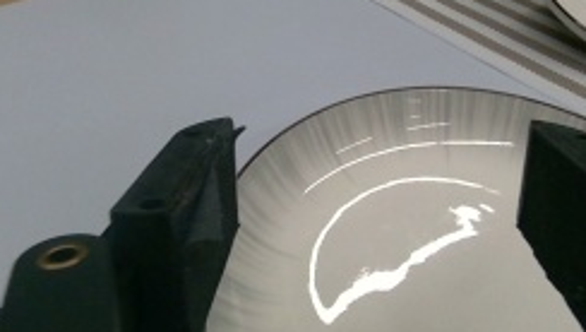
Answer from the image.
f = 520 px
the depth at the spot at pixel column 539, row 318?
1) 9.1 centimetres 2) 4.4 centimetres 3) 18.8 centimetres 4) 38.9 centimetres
3)
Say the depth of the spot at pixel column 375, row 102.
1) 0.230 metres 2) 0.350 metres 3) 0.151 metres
1)
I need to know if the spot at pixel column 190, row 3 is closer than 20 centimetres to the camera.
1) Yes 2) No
2)
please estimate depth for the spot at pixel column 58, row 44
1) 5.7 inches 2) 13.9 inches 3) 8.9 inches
2)
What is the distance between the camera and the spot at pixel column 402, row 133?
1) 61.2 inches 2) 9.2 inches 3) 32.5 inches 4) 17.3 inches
2)
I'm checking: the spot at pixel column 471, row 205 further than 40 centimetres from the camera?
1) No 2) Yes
1)
